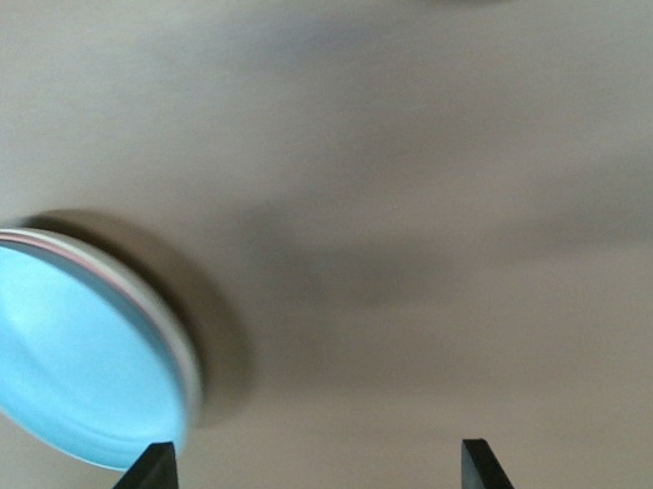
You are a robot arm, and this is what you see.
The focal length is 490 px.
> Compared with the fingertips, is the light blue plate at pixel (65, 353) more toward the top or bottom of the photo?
top
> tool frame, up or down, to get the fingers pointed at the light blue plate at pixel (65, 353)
down
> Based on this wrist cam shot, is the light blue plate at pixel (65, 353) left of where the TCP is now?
yes
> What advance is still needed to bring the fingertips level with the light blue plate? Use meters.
about 0.184 m
